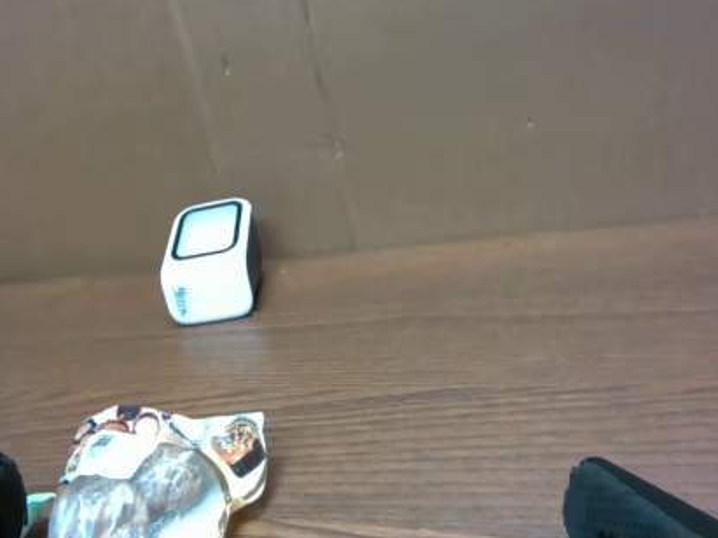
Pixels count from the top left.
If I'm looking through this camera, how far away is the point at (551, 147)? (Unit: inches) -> 22.3 in
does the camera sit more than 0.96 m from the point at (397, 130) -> no
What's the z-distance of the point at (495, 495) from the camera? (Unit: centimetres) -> 31.5 cm
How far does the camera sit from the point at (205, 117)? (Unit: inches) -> 24.6 in
